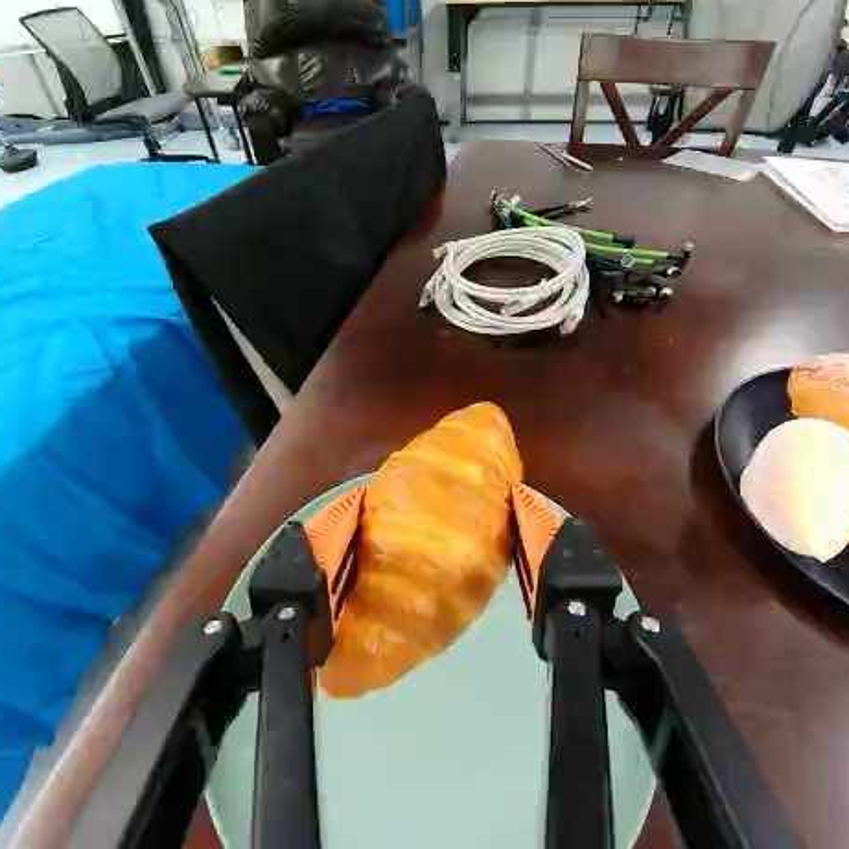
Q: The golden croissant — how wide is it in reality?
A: roughly 0.056 m
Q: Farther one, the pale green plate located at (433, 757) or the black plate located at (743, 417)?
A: the black plate
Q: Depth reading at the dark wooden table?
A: roughly 0.411 m
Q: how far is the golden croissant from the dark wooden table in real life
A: roughly 0.320 m
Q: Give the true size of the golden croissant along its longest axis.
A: roughly 0.109 m
